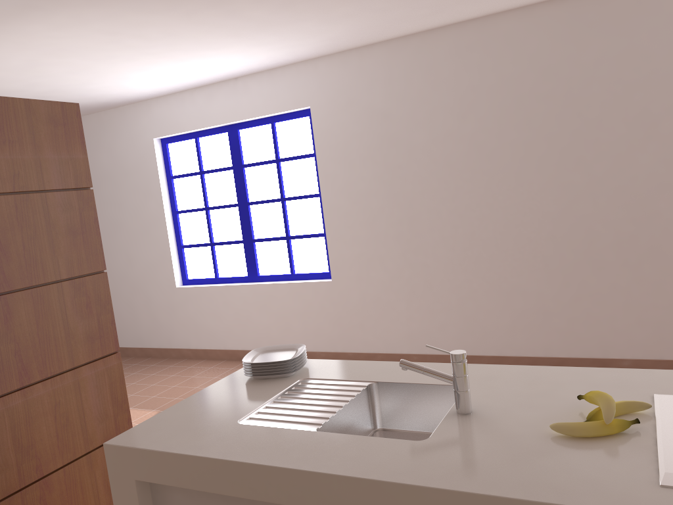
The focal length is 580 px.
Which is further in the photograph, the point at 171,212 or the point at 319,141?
the point at 171,212

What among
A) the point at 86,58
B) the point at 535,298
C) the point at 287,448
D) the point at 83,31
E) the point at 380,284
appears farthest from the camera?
the point at 380,284

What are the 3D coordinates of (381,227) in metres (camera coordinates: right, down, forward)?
(0.35, -0.20, 4.57)

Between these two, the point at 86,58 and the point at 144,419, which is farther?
the point at 144,419

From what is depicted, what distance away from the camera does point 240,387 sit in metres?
2.07

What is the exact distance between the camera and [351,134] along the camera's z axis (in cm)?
457

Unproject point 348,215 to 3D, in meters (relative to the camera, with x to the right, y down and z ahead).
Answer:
(0.09, -0.30, 4.69)

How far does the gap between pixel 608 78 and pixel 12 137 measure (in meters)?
3.39

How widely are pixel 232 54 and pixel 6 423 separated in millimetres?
2842

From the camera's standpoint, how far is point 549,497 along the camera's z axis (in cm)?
115

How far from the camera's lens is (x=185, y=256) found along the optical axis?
570 centimetres

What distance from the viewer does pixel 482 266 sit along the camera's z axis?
14.0 ft

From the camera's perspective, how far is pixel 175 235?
18.6 ft

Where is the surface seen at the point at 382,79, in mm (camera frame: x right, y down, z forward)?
(348, -1302, 4383)

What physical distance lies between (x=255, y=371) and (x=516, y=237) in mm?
2579

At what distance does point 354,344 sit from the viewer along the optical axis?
484 cm

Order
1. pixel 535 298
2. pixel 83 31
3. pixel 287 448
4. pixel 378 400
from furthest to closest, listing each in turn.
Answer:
pixel 535 298
pixel 83 31
pixel 378 400
pixel 287 448

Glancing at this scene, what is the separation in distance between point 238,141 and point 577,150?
282cm

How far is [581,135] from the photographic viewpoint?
3.83m

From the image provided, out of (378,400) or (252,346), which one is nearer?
(378,400)

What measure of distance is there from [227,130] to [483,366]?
386cm

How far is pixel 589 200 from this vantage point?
152 inches

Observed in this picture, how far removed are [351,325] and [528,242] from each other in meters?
1.58
